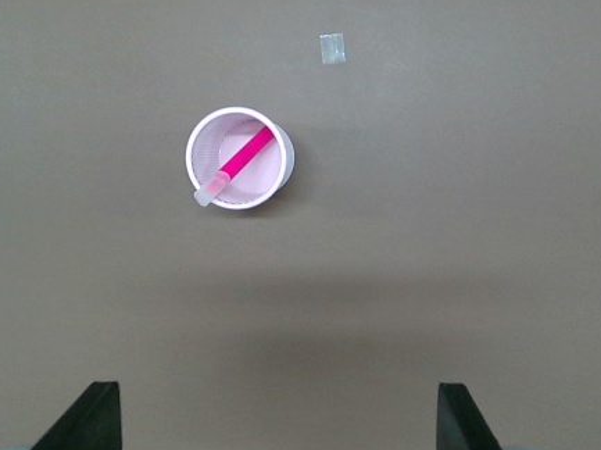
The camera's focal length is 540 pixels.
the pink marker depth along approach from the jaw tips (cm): 36.0
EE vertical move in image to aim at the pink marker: up
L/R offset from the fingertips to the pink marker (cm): 7.3 left
